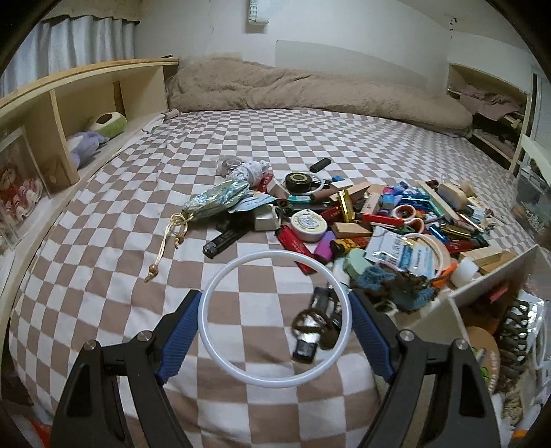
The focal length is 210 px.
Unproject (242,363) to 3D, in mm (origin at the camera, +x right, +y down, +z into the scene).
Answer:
(-26, 105, 152)

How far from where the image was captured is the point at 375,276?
18.3cm

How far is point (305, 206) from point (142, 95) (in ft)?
3.305

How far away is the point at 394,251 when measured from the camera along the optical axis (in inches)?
9.37

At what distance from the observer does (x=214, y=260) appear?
24.0cm

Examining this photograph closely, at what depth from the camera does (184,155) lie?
1.538ft

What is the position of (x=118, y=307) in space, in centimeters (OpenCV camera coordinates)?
(-16.5, 7.6, 17.2)

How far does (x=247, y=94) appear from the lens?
82.8 centimetres

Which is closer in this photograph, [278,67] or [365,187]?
[365,187]

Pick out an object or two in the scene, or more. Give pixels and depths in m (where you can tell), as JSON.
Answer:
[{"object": "brown cord", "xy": [315, 331]}, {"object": "white container", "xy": [489, 276]}, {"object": "wooden shelf headboard", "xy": [69, 114]}, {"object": "white plastic ring", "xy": [276, 260]}, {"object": "beige blanket", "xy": [310, 90], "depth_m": 0.867}]

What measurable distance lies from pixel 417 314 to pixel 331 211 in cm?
19.3

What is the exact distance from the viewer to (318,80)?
2.890 feet

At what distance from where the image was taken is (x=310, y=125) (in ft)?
2.219

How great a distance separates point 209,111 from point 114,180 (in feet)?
2.112

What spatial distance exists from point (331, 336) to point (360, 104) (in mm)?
1107

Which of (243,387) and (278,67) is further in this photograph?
(278,67)

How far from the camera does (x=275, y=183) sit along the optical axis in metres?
0.325

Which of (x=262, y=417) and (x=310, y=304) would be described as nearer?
(x=262, y=417)
